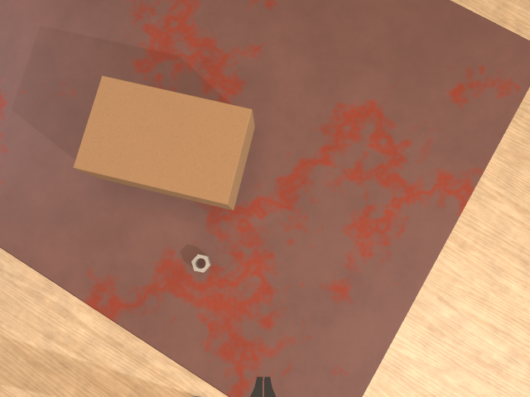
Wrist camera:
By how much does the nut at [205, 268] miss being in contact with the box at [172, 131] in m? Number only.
0.060
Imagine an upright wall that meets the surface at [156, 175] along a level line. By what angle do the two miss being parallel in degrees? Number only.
90
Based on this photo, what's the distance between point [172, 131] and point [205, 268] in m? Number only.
0.161
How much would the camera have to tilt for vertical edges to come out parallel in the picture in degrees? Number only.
82
